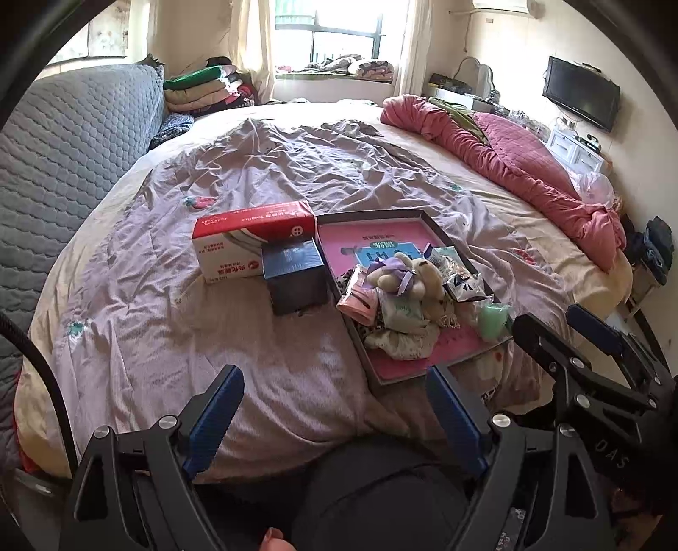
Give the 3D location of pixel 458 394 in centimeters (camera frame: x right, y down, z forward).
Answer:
(4.6, 3.7, 8.5)

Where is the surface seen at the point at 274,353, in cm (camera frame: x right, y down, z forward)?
(-7.1, 6.6, 29.0)

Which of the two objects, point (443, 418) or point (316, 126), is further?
point (316, 126)

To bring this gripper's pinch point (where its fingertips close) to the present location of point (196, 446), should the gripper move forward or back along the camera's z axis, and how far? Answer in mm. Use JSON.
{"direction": "back", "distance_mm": 66}

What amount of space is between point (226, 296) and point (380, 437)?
269 millimetres

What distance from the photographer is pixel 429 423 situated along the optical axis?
274 mm

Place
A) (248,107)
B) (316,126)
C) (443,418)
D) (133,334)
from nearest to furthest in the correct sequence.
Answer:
(443,418) → (133,334) → (316,126) → (248,107)

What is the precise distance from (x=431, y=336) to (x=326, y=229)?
0.25 metres

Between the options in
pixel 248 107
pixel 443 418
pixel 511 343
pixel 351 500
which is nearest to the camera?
pixel 443 418

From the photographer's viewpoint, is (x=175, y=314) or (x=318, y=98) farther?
(x=318, y=98)

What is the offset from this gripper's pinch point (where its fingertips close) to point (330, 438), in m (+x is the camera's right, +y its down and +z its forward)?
(-0.006, 0.113, 0.112)

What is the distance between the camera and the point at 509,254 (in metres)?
0.42

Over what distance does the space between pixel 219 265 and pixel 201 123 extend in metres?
1.38

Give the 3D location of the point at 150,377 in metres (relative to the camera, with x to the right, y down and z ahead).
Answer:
(-0.223, 0.097, 0.243)

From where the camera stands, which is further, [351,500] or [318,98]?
[318,98]

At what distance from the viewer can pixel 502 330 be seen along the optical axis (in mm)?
298

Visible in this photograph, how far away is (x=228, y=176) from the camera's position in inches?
23.11

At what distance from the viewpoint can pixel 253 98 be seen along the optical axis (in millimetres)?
1857

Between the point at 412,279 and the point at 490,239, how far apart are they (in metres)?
0.33

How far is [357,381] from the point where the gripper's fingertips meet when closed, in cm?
15.0

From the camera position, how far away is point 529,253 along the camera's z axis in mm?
455

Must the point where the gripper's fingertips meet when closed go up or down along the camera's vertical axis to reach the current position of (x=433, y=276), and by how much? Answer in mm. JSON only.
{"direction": "up", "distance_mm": 58}

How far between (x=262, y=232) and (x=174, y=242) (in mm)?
214

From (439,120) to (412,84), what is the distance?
86.83 inches

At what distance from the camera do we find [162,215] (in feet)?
1.53

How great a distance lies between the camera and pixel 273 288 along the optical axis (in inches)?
12.06

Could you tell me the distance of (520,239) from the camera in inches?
18.78
